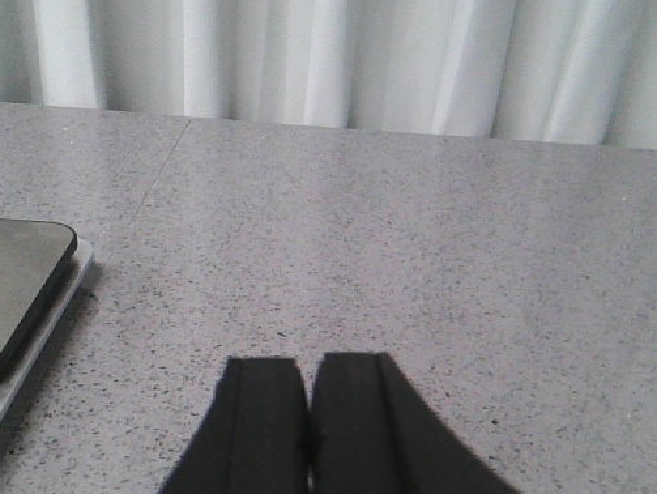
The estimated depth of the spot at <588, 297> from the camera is 45 centimetres.
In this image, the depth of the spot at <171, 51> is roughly 67 centimetres.
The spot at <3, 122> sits 63 centimetres from the camera.
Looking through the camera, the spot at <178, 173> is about 56 centimetres away.
